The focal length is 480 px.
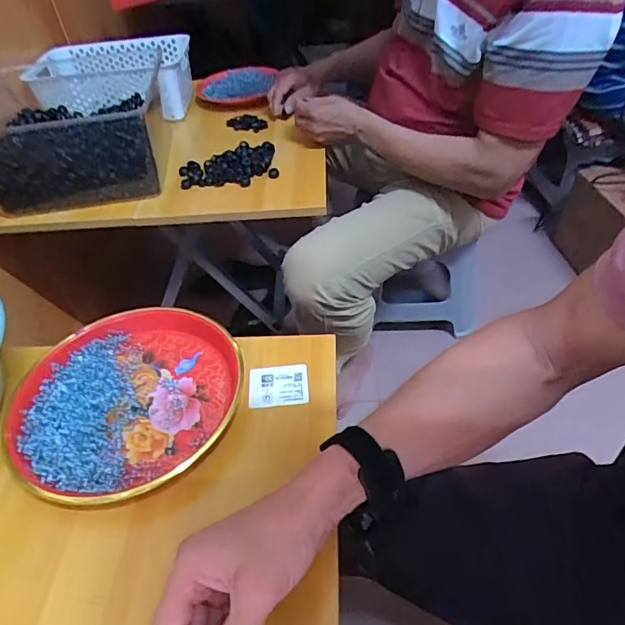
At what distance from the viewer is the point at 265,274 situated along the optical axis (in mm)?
1284

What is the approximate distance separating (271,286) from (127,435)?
35.07 inches

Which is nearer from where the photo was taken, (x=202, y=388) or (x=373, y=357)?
(x=202, y=388)

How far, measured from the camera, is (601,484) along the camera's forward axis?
1.641 ft

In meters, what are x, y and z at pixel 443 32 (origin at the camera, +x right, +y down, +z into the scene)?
(0.204, -0.435, 0.748)

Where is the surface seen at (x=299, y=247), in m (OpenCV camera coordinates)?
(-0.018, -0.091, 0.679)

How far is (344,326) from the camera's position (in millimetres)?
741

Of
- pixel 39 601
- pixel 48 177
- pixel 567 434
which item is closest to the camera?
pixel 39 601

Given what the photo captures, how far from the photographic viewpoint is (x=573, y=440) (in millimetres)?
629

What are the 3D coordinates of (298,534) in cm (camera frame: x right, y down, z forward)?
(-0.9, 14.1, 30.6)

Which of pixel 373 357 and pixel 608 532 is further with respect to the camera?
pixel 373 357

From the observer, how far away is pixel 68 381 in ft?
1.548

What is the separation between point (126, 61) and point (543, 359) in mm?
908

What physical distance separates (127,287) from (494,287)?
3.417ft

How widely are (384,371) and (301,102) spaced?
1.880 ft

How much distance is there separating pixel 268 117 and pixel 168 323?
0.510 metres

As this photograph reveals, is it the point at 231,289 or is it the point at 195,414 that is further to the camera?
the point at 231,289

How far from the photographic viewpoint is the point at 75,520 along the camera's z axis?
0.407 meters

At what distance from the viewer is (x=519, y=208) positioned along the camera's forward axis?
1.276 meters

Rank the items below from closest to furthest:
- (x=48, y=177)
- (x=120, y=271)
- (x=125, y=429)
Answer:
1. (x=125, y=429)
2. (x=48, y=177)
3. (x=120, y=271)

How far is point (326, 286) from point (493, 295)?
3.230 ft

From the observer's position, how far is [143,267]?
3.314ft

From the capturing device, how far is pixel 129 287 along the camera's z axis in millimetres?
1058
